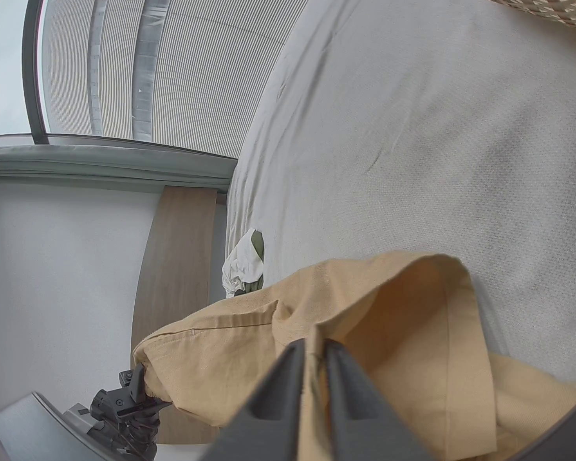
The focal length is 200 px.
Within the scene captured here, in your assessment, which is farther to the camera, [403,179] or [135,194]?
[135,194]

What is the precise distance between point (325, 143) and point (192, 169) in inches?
48.90

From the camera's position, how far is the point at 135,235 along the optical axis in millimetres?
1128

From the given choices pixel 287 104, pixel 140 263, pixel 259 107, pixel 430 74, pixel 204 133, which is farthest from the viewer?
pixel 204 133

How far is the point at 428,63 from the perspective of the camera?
0.128 metres

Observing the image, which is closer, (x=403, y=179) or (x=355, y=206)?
(x=403, y=179)

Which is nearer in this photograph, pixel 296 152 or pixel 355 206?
pixel 355 206

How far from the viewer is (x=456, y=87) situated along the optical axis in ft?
0.349

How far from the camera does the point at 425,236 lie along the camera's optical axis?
135mm

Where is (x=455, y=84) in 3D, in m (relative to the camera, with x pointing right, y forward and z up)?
(0.129, 0.106, 0.119)

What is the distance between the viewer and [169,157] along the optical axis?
1.185 metres

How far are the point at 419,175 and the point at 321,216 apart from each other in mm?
153

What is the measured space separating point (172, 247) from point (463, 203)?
4.243 feet

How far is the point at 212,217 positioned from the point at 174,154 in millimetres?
483

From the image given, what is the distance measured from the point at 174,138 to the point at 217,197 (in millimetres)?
514

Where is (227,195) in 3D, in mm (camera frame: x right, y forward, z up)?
(-438, 1439, 252)

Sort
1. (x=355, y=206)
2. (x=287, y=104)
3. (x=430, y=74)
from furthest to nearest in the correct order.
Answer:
(x=287, y=104), (x=355, y=206), (x=430, y=74)

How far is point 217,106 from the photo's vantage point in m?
1.073

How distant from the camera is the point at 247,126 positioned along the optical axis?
120.2cm

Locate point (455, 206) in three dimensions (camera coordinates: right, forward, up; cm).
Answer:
(11.6, 11.3, 1.8)

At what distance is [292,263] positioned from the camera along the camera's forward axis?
35.6cm

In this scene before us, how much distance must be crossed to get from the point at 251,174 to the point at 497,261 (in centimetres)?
77.0

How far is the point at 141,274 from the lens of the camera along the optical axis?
97.1 centimetres
